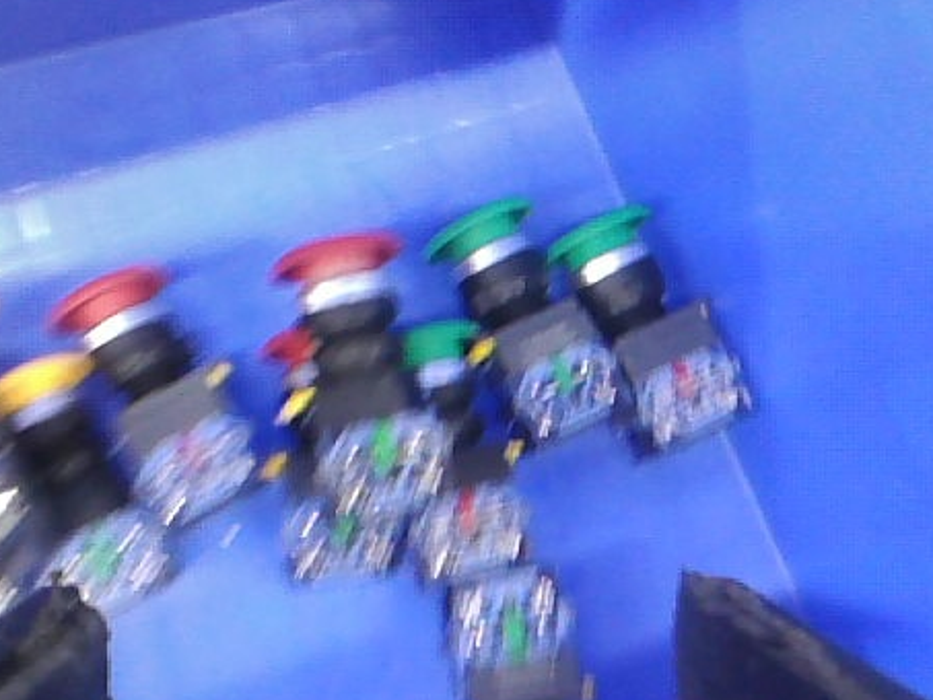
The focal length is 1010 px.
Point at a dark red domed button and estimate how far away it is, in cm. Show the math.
Position in the image: (122, 289)
Edge pixels: (49, 324), (162, 270)
Size in the image = √((162 − 49)² + (324 − 270)²) = 125 px
True size ≈ 3.7 cm
Depth = focal length × true size / size in the image = 1010 × 3.7 / 125 = 29.9 cm
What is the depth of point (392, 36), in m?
0.37
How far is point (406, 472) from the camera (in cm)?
27.7
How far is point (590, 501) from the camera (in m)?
0.34
